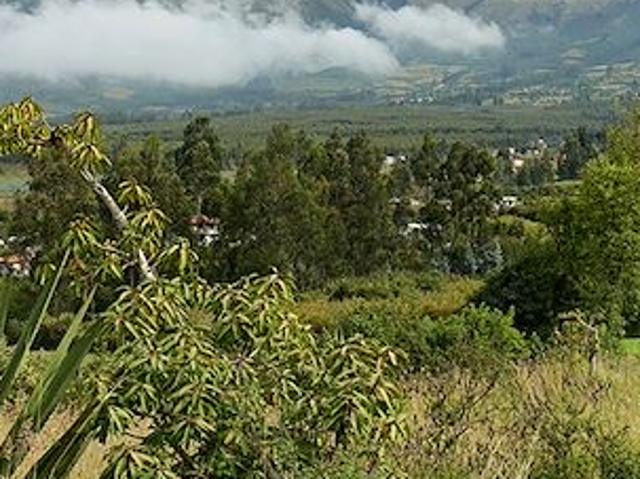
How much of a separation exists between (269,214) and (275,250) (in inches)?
72.9

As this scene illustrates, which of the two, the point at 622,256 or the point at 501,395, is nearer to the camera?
the point at 501,395

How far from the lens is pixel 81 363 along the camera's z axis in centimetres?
531

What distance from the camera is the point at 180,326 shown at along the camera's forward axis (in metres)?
5.17

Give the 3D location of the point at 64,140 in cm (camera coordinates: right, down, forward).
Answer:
(-137, -54, 580)

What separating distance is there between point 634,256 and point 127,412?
24771mm

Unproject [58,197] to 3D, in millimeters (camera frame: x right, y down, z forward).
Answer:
(-12067, -2021, 50283)

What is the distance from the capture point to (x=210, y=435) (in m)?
5.06

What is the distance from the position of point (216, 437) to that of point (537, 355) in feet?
33.8

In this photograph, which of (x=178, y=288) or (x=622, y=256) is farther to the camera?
(x=622, y=256)

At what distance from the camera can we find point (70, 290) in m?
5.92

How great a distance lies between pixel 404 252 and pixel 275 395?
5803cm

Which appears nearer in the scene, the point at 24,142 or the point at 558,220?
the point at 24,142

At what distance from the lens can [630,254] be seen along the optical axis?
27735 millimetres

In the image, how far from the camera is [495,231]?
6209cm

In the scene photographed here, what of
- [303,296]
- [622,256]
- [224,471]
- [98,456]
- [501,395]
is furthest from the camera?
[303,296]

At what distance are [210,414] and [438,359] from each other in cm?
912

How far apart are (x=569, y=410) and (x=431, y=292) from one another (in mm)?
36008

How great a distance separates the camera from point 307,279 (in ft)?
191

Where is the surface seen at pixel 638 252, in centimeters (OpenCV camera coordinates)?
(841, 33, 2779)

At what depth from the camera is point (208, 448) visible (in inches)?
202

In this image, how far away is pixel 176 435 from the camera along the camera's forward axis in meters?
4.91

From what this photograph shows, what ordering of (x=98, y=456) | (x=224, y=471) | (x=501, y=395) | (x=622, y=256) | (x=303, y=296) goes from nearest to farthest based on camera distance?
(x=224, y=471)
(x=98, y=456)
(x=501, y=395)
(x=622, y=256)
(x=303, y=296)
